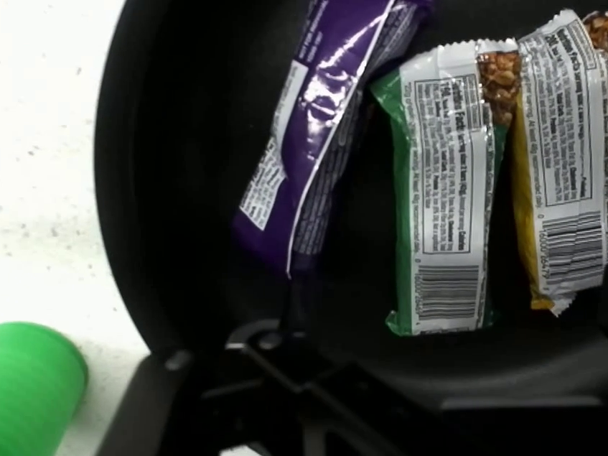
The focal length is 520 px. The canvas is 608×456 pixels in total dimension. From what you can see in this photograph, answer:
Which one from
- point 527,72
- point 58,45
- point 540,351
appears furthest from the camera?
point 540,351

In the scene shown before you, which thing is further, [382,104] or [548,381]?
[548,381]

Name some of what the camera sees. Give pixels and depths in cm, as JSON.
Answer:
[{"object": "purple bar", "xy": [321, 133], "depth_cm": 18.4}, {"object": "green bar", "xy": [449, 192], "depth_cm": 19.6}]

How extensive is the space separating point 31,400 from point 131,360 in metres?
0.05

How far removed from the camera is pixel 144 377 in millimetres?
104

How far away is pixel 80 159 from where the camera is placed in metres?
0.24

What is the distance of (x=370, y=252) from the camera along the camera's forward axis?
0.24 metres

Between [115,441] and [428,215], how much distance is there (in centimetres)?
14.5

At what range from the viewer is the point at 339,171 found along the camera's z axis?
20.1cm

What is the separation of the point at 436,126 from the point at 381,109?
30 mm

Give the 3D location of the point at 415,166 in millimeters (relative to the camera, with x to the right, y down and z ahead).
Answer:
(42, -23, 193)

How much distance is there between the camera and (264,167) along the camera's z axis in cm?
20.7

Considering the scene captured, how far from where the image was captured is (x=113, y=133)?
0.17 metres

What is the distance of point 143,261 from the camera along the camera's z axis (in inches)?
7.55

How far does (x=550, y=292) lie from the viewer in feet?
0.72

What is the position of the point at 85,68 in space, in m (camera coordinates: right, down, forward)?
(-0.086, -0.063, 0.220)

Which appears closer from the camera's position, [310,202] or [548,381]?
[310,202]

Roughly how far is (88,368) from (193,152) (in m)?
0.14
